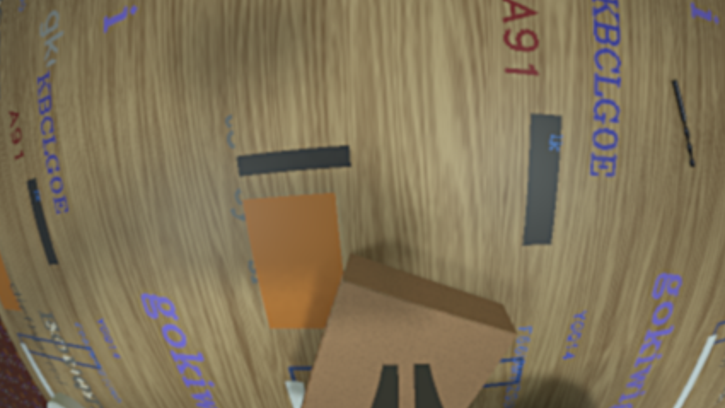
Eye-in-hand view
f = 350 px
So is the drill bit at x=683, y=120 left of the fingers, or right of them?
Right.
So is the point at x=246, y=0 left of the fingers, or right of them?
Left.
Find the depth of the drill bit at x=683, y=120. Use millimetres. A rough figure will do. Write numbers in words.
One hundred fifty-two millimetres.
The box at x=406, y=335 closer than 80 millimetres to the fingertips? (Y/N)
Y.
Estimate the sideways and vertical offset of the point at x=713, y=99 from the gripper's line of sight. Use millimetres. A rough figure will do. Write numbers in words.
Right: one hundred ninety-eight millimetres; up: one hundred six millimetres.
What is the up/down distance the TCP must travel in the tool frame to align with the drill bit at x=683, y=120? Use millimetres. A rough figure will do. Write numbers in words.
Up: eighty-seven millimetres.
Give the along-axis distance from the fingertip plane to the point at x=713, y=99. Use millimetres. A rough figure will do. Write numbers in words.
Ninety-three millimetres.
